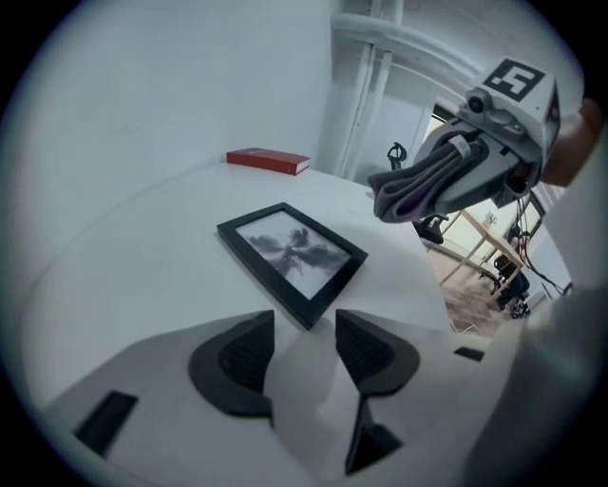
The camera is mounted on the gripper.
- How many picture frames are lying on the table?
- Just one
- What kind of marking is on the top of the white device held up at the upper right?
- A black and white square marker
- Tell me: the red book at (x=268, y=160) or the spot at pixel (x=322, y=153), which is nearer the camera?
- The red book at (x=268, y=160).
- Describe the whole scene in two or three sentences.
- A white table against a pale wall holds a black picture frame with a grey, blurry-looking image and a red book behind it. A gripper with dark jaws reaches in from the bottom, while another white gripper device at the upper right holds a folded grey item. Beyond the table, pipes run along the wall and a room with wooden furniture and cables is visible.
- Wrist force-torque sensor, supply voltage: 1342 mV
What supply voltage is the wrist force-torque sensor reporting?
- The wrist force-torque sensor reports a supply voltage of 1342 mV.
